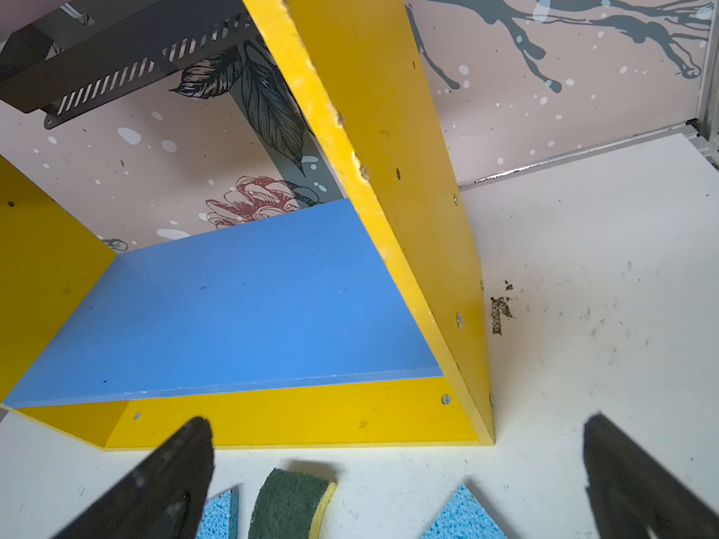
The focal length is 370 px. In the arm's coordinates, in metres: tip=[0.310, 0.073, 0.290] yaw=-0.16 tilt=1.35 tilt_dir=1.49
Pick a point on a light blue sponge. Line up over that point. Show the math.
Light blue sponge: pixel (464, 531)
Where the gripper would land: below the picture
Error right in the picture ~ -0.036 m
Error up in the picture ~ 0.040 m
Picture right, in the arm's axes = (cos(yaw), sin(yaw)) = (cos(-0.16), sin(-0.16)) = (0.987, -0.159)
Picture up, in the arm's axes = (-sin(yaw), cos(yaw)) = (0.159, 0.987)
Move = error right * picture right + error up * picture up = -0.036 * (0.987, -0.159) + 0.040 * (0.159, 0.987) = (-0.029, 0.045) m
Goal = tip + move = (0.310, 0.073) + (-0.029, 0.045) = (0.281, 0.118) m
Distance to move = sqrt((-0.029)**2 + 0.045**2) = 0.054 m
Already lined up (within 0.02 m)? 0.054 >= 0.02, so no
